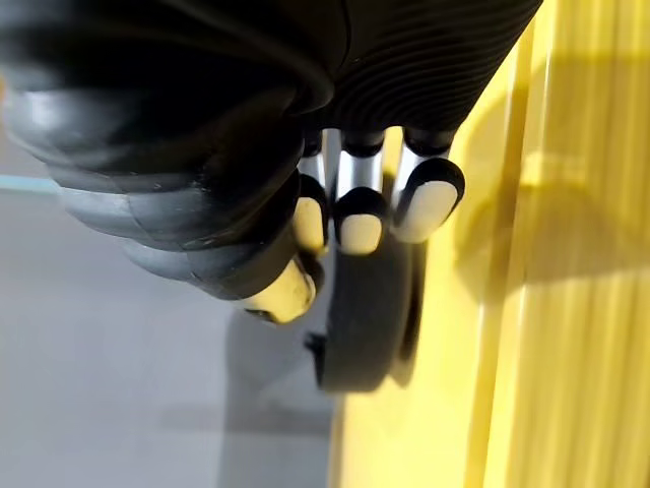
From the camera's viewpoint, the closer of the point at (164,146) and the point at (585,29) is the point at (164,146).
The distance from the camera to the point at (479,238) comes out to 13.5 cm.
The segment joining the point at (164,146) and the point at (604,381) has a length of 15.6 cm.
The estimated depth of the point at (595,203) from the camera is 10.7 cm.
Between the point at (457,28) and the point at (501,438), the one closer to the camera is the point at (457,28).
